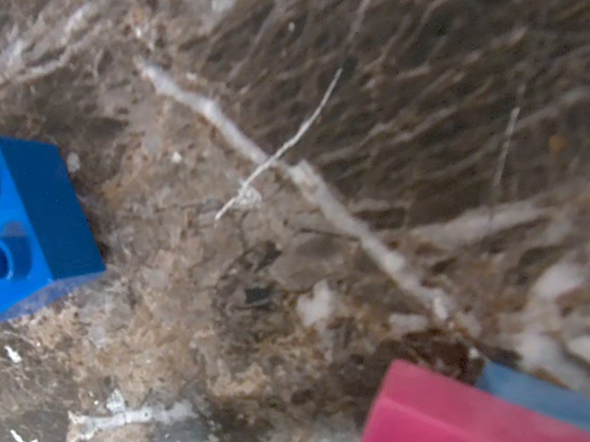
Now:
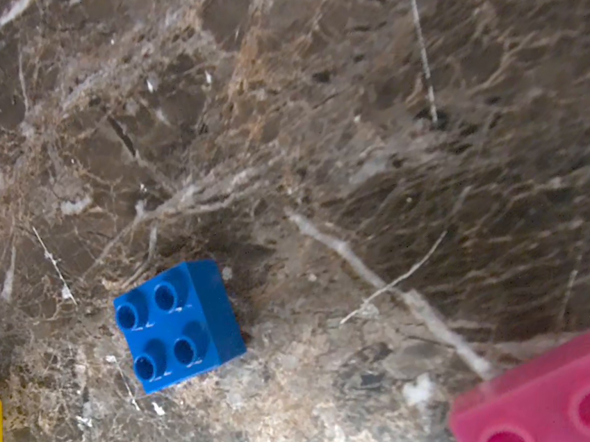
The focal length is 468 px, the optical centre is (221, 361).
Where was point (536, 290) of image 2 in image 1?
[464, 145]
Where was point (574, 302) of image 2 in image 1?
[515, 158]
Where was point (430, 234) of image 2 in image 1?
[321, 75]
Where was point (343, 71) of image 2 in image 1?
out of view
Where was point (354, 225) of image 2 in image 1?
[222, 74]
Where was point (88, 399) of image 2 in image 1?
out of view
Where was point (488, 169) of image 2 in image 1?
out of view
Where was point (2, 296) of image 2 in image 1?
out of view
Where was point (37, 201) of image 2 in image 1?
out of view
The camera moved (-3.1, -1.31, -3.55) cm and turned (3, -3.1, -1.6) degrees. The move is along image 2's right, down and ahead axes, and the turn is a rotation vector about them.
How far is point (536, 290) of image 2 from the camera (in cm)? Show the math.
Match in image 1: (464, 145)
Lens distortion: small, but non-square pixels can throw off triangulation
Depth ~ 11.6 cm
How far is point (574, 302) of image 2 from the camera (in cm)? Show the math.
Match in image 1: (515, 158)
Lens distortion: small, but non-square pixels can throw off triangulation
Depth ~ 11.3 cm
